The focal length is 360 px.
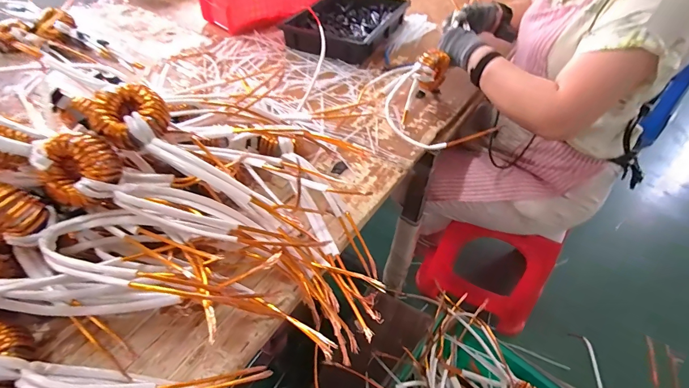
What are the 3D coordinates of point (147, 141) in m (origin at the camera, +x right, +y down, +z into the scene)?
(-0.226, -0.060, 0.407)

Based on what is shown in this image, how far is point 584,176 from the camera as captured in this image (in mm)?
756

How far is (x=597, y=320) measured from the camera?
2025 millimetres

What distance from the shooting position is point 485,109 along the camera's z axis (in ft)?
3.216

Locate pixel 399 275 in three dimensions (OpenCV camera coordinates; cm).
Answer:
(15.3, 22.7, 99.1)

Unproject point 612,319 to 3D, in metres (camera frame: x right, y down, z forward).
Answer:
(1.484, 0.691, 1.965)

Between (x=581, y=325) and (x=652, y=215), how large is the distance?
0.729m

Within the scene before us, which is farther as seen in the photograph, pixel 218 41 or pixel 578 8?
pixel 218 41

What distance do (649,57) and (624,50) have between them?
38 millimetres

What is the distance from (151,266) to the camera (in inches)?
15.14

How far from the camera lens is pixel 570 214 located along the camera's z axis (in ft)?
2.671

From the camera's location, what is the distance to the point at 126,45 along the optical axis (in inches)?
34.75

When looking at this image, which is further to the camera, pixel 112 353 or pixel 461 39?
pixel 461 39

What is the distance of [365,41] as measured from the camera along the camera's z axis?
0.817m

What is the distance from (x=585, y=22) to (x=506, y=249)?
2.154 ft

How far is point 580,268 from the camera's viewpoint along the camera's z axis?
7.099ft

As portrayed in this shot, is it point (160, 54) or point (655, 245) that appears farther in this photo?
point (655, 245)

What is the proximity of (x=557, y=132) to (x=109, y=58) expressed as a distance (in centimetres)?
94.4

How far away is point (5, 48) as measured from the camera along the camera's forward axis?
811 mm

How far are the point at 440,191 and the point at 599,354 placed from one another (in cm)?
190.7

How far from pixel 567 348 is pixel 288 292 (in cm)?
229.4

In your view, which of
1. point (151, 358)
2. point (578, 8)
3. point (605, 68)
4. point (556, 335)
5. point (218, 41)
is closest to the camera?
point (151, 358)

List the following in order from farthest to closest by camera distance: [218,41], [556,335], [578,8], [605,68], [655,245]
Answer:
[556,335], [655,245], [218,41], [578,8], [605,68]
